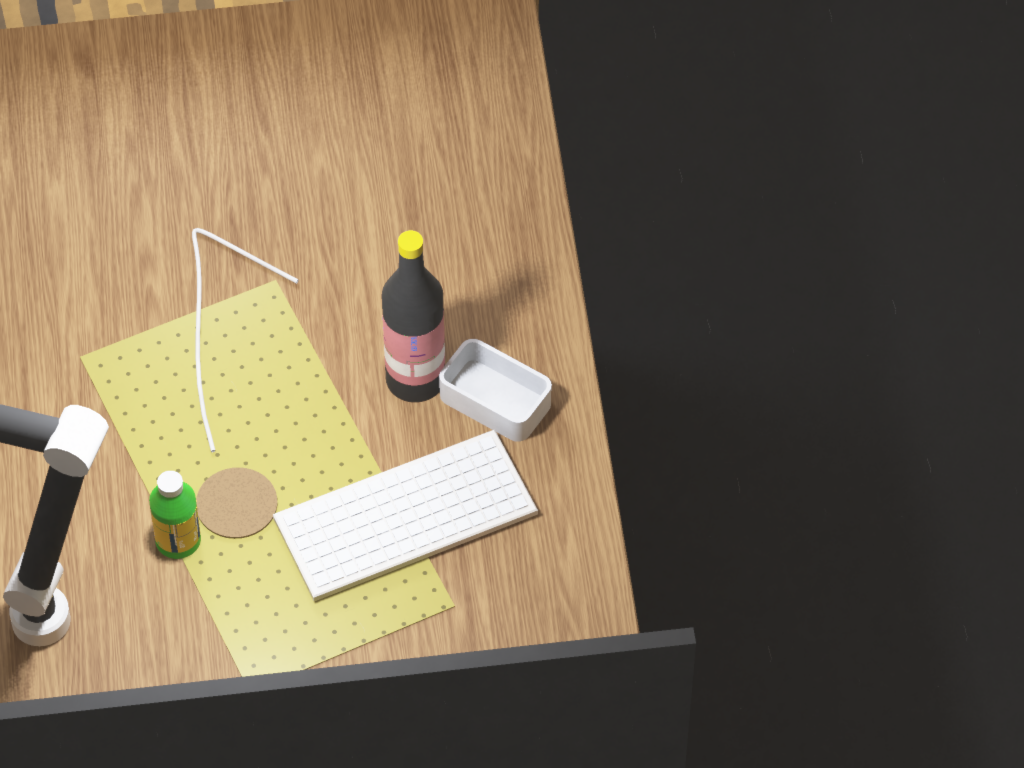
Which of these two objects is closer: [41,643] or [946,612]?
[41,643]

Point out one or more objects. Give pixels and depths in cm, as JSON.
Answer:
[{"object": "keyboard", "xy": [404, 515], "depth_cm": 462.3}]

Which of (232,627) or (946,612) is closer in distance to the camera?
(232,627)

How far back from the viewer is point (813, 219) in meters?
6.027

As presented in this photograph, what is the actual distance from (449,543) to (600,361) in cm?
130.9

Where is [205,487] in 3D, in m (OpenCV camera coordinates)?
(-0.382, 0.129, 4.660)

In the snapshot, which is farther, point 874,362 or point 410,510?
point 874,362

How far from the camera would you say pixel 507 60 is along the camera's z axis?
16.521 feet

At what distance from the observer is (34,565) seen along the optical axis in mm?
4396

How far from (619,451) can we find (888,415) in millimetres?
425

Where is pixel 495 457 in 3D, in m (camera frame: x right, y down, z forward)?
(-0.021, 0.092, 4.670)

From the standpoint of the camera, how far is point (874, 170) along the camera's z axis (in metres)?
6.080

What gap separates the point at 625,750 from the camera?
4234mm

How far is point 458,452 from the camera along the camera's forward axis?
467.4 centimetres

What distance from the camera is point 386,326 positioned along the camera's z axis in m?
4.625

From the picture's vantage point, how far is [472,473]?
4657mm

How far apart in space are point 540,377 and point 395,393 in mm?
187

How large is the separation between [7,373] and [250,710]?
88.0cm
